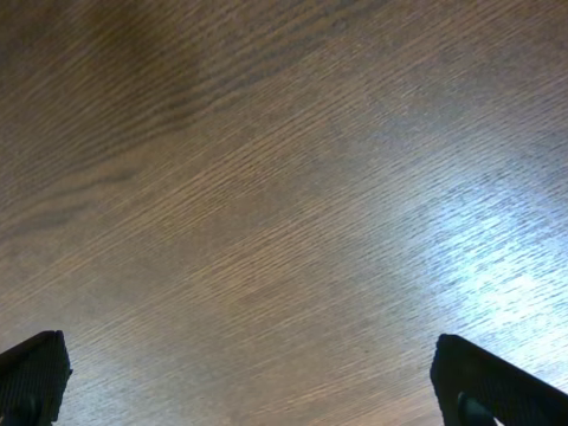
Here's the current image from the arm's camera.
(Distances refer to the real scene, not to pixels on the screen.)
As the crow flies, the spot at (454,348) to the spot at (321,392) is 19 cm.
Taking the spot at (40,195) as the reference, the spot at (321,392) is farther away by 4 cm.
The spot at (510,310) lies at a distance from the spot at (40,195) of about 29 cm.
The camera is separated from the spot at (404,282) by 23 cm.
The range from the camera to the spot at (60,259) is 23 cm.
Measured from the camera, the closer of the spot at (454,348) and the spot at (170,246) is the spot at (454,348).
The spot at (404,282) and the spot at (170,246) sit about 14 cm from each other.
